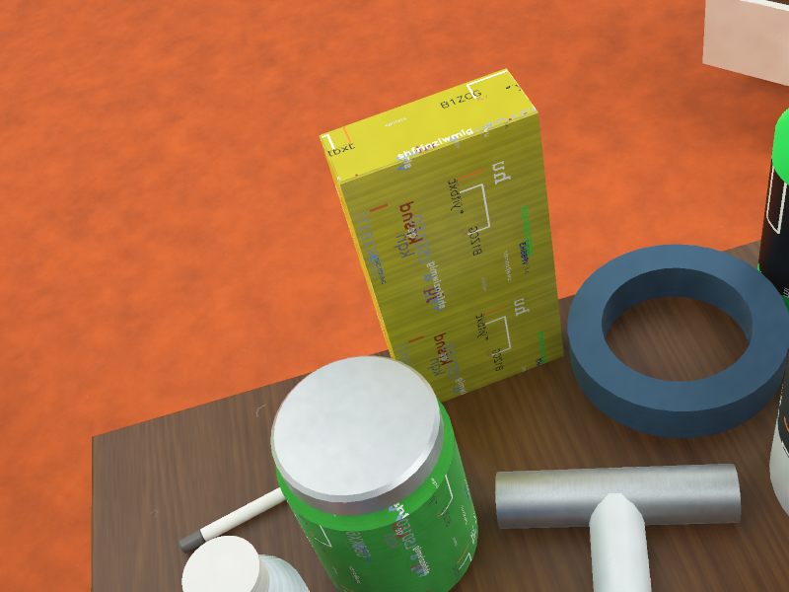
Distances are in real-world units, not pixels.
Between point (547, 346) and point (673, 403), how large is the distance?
77 mm

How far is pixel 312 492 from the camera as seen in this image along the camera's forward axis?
0.38m

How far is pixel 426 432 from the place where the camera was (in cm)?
39.1

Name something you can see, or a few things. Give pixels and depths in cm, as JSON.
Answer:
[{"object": "jar", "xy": [376, 477], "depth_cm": 38.2}, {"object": "hammer", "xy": [618, 509], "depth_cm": 44.0}]

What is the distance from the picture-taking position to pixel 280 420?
40.9cm

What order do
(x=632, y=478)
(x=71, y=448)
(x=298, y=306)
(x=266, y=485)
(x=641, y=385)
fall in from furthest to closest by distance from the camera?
(x=298, y=306) > (x=71, y=448) > (x=266, y=485) > (x=641, y=385) > (x=632, y=478)

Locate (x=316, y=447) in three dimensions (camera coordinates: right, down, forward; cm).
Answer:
(-3.2, 6.2, 39.6)

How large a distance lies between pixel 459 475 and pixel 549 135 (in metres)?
1.32

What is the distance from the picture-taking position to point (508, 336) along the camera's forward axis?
50.5cm

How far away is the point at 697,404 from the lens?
1.539ft

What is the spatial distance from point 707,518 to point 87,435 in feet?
3.81

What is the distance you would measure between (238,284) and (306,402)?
118.7 cm

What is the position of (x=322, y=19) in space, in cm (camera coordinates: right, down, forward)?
(-15.4, -58.8, 205.3)

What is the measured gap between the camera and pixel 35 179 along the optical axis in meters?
1.88

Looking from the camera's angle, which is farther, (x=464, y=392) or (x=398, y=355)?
(x=464, y=392)

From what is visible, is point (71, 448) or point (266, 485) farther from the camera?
point (71, 448)

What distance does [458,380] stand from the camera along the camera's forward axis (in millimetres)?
518

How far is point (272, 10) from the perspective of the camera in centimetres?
211.6
